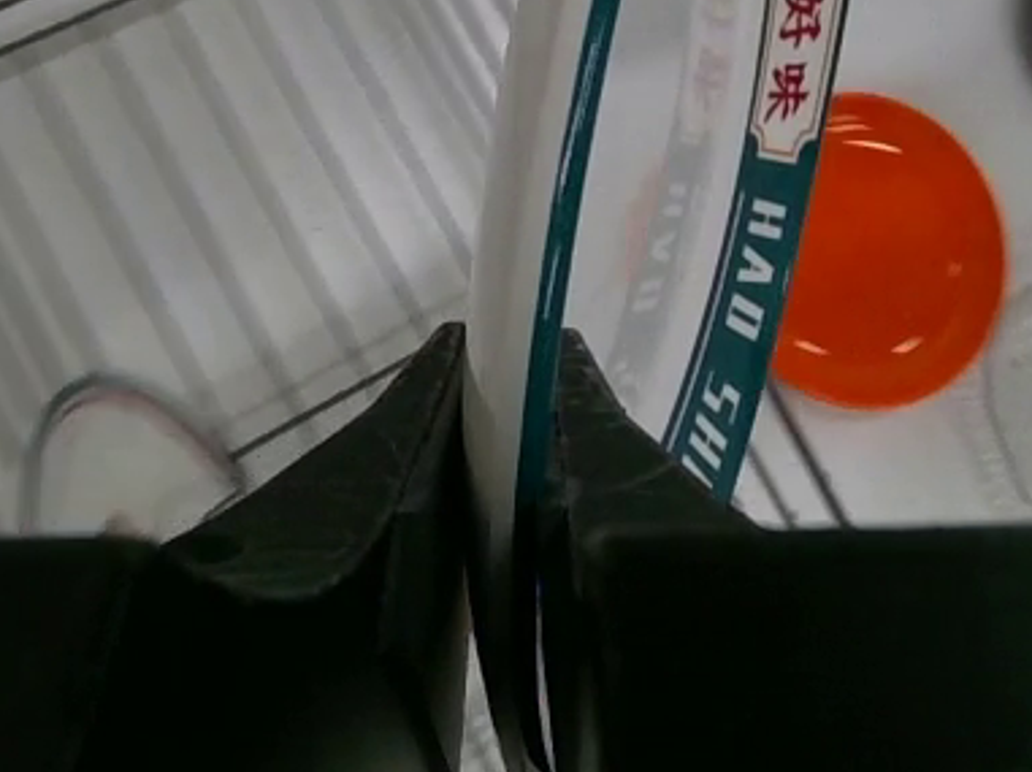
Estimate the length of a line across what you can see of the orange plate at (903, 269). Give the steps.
Real span ≈ 14.4 cm
Edges: (870, 406), (934, 124)
Apparent span = √((934 - 870)² + (406 - 124)²) = 289 px
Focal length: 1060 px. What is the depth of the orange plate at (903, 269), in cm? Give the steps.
Distance = focal length · real span / apparent span = 1060 · 14.4 / 289 = 52.8 cm
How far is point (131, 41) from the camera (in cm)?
46.5
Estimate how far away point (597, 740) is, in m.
0.030
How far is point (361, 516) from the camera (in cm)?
8.1
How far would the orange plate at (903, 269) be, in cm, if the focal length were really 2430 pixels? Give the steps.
Distance = focal length · real span / apparent span = 2430 · 14.4 / 289 = 121.1 cm
